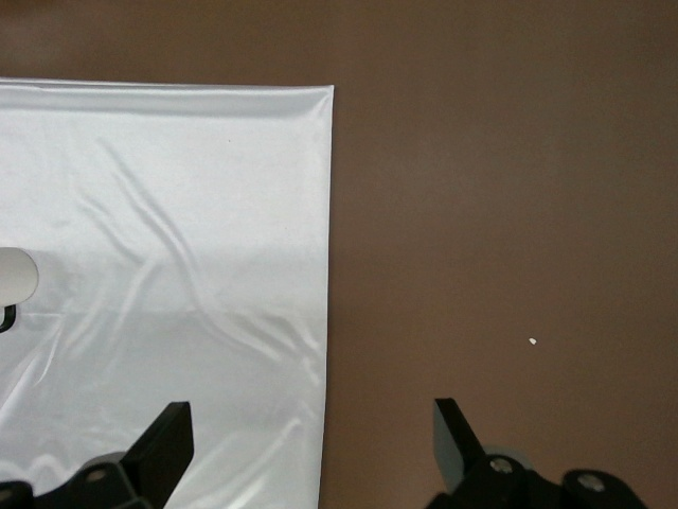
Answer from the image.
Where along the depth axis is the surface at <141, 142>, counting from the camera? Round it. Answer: ~60 centimetres.
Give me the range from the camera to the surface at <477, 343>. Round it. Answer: ~60 centimetres.
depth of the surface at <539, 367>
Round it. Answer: ~60 centimetres.
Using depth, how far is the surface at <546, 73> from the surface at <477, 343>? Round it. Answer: ~39 centimetres.
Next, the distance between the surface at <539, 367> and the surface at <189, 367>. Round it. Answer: ~53 centimetres.
